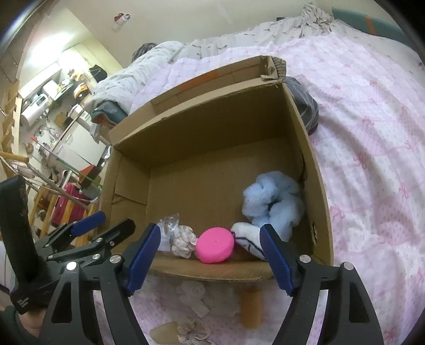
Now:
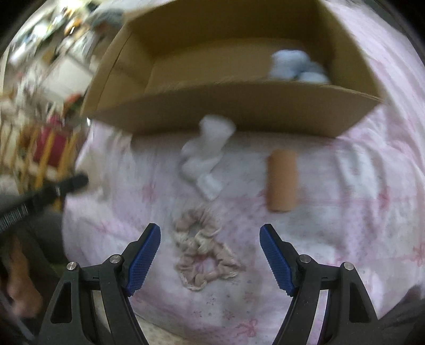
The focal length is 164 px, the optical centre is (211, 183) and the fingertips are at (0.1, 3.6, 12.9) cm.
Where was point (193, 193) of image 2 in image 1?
[189, 311]
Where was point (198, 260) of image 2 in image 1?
out of view
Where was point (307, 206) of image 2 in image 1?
[270, 324]
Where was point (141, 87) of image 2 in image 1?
[142, 209]
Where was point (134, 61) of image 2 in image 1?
[130, 187]
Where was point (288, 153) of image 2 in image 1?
[256, 289]
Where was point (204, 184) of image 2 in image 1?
[196, 308]
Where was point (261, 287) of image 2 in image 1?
out of view
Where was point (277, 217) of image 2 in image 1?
[249, 329]
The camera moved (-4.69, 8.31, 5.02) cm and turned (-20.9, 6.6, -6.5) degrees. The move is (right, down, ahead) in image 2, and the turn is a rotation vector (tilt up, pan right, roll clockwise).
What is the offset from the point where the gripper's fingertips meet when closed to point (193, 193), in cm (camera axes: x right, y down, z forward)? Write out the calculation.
Same point in image 1: (189, 311)
Lens distortion: too large to triangulate
Estimated depth ≈ 15.9 cm
Right of the camera = (x - centre x) × depth / focal length = (193 - 211) × 15.9 / 164 = -1.7 cm
Down from the camera = (y - centre y) × depth / focal length = (193 - 183) × 15.9 / 164 = 1.0 cm
Offset = (right, down, depth) - fingertips = (-1.7, 1.0, 15.9) - (0.1, 3.6, 12.9) = (-1.8, -2.6, 3.0) cm
Would closing now pinch that exact spot? no
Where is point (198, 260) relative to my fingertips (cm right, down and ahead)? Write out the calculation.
Same point in image 1: out of view, so can't triangulate
Estimated depth ≈ 13.4 cm
Right of the camera ≈ -1.2 cm
Down from the camera ≈ 6.8 cm
Offset = (right, down, depth) - fingertips = (-1.2, 6.8, 13.4) - (0.1, 3.6, 12.9) = (-1.3, 3.2, 0.5) cm
Would closing now pinch that exact spot? no
